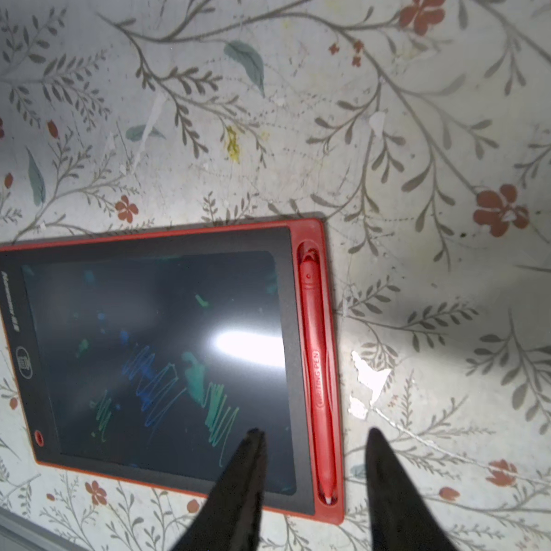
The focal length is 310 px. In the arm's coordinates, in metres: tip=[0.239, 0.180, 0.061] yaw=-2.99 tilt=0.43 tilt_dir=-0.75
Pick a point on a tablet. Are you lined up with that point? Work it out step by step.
Tablet: pixel (170, 334)
Going straight down, the gripper lands at: (350, 371)
Error right in the image: about -0.097 m
Error up in the image: about 0.010 m
Image right, in the arm's axes = (cos(yaw), sin(yaw)) = (cos(-2.99), sin(-2.99)) = (-0.989, -0.151)
Image up, in the arm's axes = (-sin(yaw), cos(yaw)) = (0.151, -0.989)
Move = error right * image right + error up * image up = -0.097 * (-0.989, -0.151) + 0.010 * (0.151, -0.989) = (0.097, 0.005) m
Goal = tip + move = (0.239, 0.180) + (0.097, 0.005) = (0.336, 0.185) m
Distance to move = sqrt(0.097^2 + 0.005^2) = 0.097 m
Lined up (within 0.02 m)? 0.097 >= 0.02, so no
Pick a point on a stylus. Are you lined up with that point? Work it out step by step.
Stylus: pixel (311, 276)
Going straight down, the gripper lands at: (350, 371)
Error right in the image: about -0.018 m
Error up in the image: about 0.042 m
Image right, in the arm's axes = (cos(yaw), sin(yaw)) = (cos(-2.99), sin(-2.99)) = (-0.989, -0.151)
Image up, in the arm's axes = (-sin(yaw), cos(yaw)) = (0.151, -0.989)
Move = error right * image right + error up * image up = -0.018 * (-0.989, -0.151) + 0.042 * (0.151, -0.989) = (0.024, -0.039) m
Goal = tip + move = (0.239, 0.180) + (0.024, -0.039) = (0.263, 0.141) m
Distance to move = sqrt(0.024^2 + (-0.039)^2) = 0.046 m
Lined up (within 0.02 m)? 0.046 >= 0.02, so no
